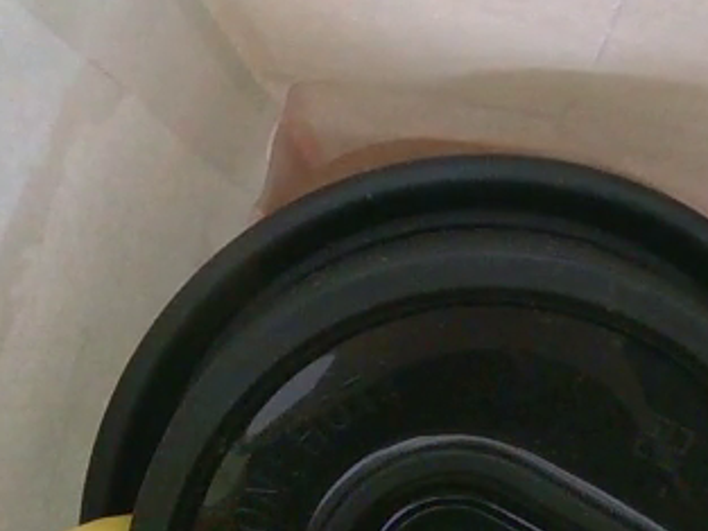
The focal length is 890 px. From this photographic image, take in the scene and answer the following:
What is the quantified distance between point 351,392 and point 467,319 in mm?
13

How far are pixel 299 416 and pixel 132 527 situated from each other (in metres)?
0.018

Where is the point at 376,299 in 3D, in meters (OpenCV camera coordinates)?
(0.002, 0.003, 0.083)

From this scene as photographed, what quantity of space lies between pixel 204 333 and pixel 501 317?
31mm

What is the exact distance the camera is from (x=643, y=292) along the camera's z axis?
8.0 centimetres

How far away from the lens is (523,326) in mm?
83

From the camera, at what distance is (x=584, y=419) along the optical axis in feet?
0.272

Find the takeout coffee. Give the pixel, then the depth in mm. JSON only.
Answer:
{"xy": [480, 473], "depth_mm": 82}

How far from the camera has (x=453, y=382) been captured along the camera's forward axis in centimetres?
8.4

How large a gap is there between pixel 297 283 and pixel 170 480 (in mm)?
21

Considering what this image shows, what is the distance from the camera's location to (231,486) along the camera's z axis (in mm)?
86

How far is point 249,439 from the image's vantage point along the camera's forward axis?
0.281ft

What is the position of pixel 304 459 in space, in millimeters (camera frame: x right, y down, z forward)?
(-4, 18, 85)

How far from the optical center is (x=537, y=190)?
8.9 cm

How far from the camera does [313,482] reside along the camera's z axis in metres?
0.085
